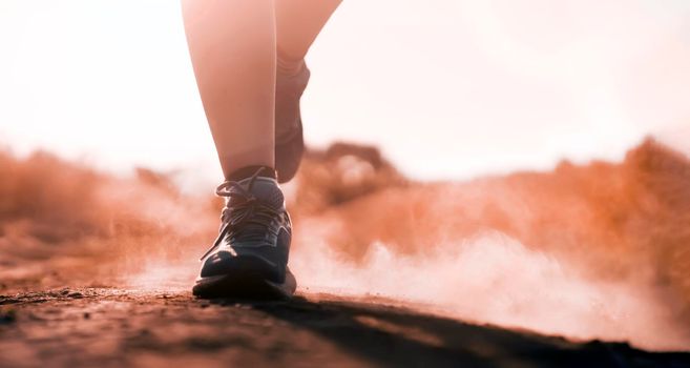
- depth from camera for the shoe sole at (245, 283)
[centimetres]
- The distance between the lens and the shoe sole at (245, 283) is 95.3 centimetres.
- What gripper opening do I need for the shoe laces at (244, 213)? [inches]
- Edge to edge, the shoe laces at (244, 213) spans 2.5 inches.
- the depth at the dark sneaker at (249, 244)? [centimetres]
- In camera coordinates, the dark sneaker at (249, 244) has a depth of 100.0 centimetres.
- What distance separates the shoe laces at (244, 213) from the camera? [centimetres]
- The shoe laces at (244, 213) lies at roughly 103.8 centimetres from the camera.
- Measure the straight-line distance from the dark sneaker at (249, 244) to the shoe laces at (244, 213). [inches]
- The Euclidean distance from the dark sneaker at (249, 244) to the shoe laces at (244, 213) measures 2.0 inches.
